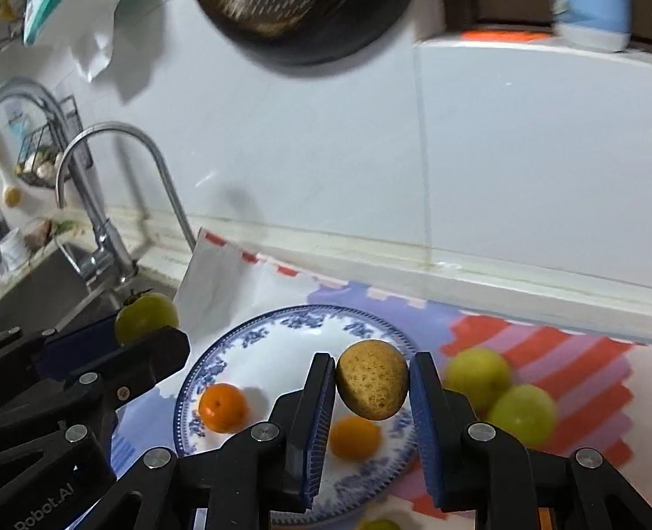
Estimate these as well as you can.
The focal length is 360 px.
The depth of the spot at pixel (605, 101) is 17.4 centimetres.
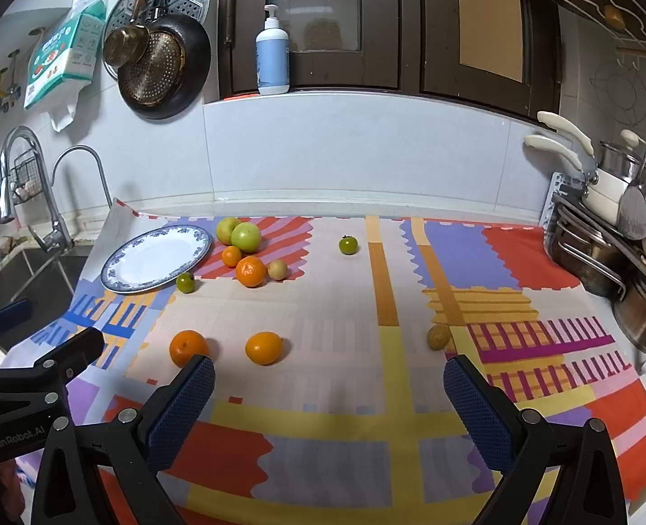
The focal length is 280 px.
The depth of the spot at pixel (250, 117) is 44.9 centimetres.
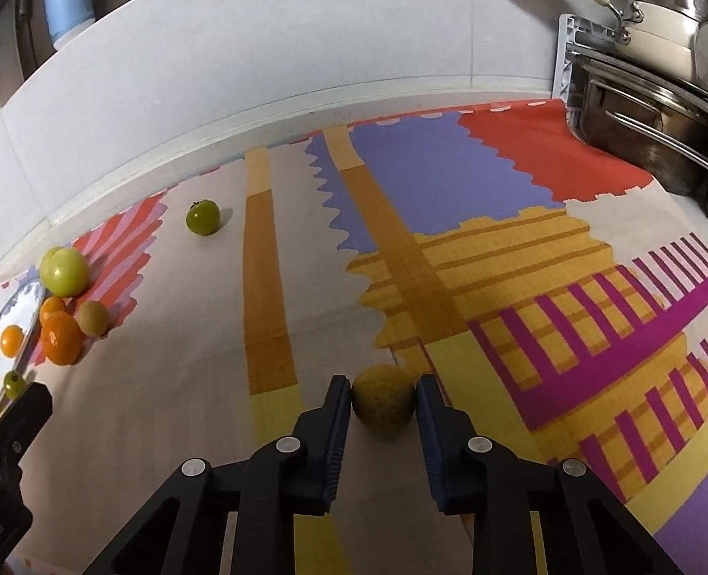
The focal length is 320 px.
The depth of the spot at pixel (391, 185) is 24.9 centimetres.
